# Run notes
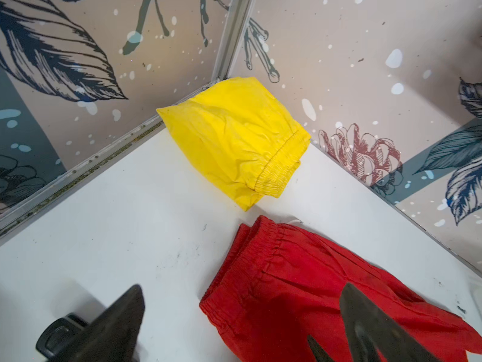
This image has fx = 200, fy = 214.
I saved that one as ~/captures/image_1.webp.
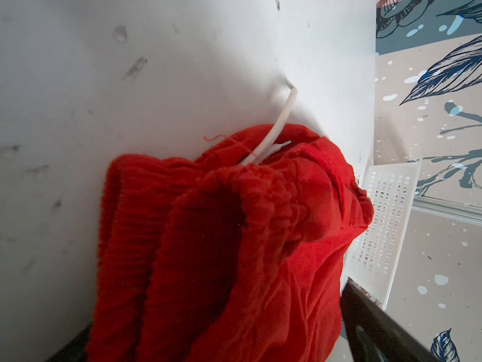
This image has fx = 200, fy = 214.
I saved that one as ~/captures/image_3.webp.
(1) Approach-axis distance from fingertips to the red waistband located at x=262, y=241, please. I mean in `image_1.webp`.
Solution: 18.6 cm
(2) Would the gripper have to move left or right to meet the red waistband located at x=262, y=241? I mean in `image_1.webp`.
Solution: right
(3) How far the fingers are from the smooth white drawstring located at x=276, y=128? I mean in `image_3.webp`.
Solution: 9.0 cm
